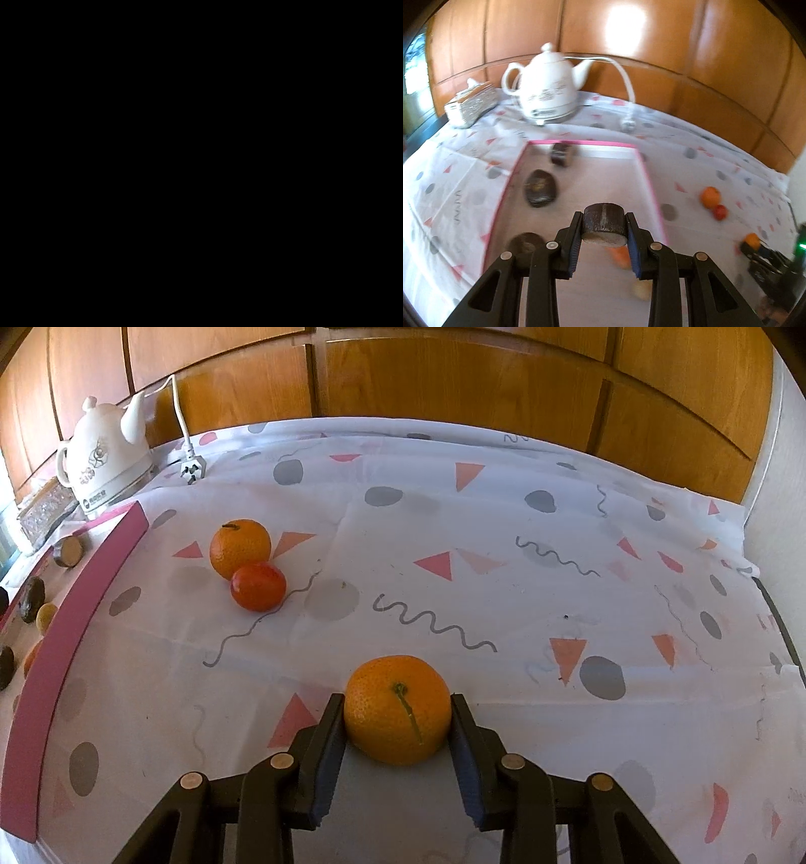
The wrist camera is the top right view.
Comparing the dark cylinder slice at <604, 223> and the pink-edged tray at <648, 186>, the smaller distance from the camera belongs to the dark cylinder slice.
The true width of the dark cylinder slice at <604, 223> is 3.0 cm.
